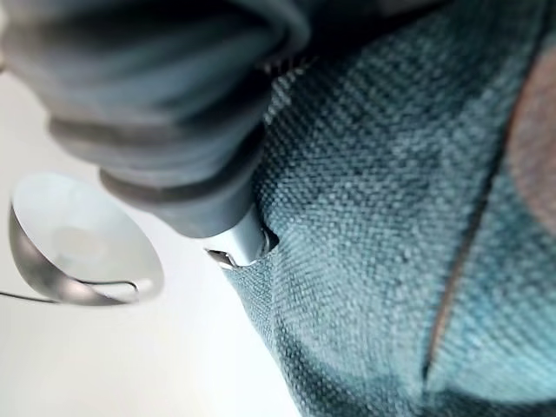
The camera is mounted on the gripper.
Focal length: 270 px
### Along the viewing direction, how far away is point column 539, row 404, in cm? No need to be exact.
I'd say 5 centimeters.

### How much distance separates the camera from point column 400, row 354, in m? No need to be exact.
I'd estimate 0.07 meters.

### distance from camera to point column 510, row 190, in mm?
It's 50 millimeters away.

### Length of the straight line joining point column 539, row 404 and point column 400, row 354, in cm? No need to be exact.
That's roughly 3 centimeters.

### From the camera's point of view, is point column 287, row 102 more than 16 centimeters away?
No.

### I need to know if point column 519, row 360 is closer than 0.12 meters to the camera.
Yes.

